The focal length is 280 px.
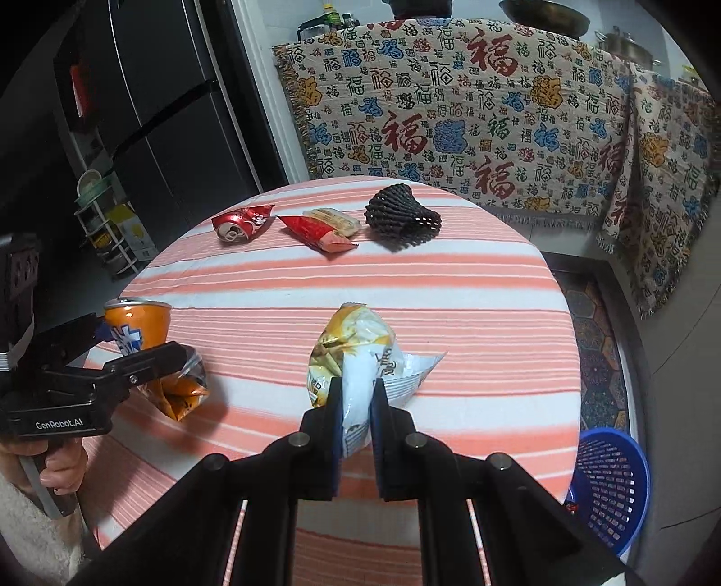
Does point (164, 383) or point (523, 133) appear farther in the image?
point (523, 133)

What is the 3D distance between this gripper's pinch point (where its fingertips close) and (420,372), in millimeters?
34

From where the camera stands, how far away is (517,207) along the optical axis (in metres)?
0.610

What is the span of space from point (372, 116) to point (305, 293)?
0.521 meters

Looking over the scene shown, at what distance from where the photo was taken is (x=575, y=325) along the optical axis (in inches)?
23.67

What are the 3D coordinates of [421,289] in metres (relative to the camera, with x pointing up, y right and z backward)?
(0.015, 0.055, -0.234)

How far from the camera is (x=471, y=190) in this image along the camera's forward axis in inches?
24.43

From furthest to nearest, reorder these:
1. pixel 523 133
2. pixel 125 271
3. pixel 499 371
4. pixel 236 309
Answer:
pixel 125 271, pixel 523 133, pixel 236 309, pixel 499 371

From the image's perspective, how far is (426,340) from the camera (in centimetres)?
19.8

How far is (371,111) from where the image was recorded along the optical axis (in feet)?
1.720

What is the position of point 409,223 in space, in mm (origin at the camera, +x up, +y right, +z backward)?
(79, 49, -252)

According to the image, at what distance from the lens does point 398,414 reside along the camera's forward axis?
0.092 metres

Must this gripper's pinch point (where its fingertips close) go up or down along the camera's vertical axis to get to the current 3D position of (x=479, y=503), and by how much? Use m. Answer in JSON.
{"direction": "down", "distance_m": 0.021}

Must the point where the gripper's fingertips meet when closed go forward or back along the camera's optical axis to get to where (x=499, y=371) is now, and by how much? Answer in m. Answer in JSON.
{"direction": "forward", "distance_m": 0.039}

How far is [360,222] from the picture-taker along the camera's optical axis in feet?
1.070

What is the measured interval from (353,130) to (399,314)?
1.848 feet

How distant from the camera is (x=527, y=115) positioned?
1.382 feet

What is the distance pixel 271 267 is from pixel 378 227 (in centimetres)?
12.3

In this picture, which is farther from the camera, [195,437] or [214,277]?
[214,277]

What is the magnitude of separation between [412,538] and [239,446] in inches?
5.02

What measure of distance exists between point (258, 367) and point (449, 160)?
0.621 m

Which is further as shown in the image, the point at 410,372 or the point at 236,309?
the point at 236,309

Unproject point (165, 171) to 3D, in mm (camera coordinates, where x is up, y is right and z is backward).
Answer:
(441, -628, -663)

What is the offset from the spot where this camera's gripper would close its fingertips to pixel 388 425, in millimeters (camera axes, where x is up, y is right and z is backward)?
(-3, 9, 44)

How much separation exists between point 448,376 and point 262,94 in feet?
2.292

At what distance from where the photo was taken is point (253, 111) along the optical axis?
1.719 feet

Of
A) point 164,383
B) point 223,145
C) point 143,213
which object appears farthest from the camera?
point 143,213
